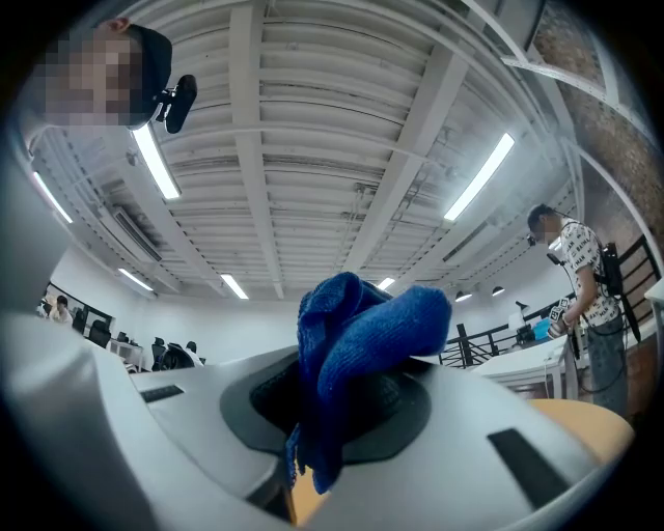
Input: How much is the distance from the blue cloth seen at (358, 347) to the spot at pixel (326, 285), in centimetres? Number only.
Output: 4
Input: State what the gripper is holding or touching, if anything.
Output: The gripper is holding a blue cloth.
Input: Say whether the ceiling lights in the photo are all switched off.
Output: No, they are lit.
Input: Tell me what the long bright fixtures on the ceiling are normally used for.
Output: They are normally used to light up a room.
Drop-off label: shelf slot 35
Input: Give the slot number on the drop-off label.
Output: The drop-off label says slot 35.
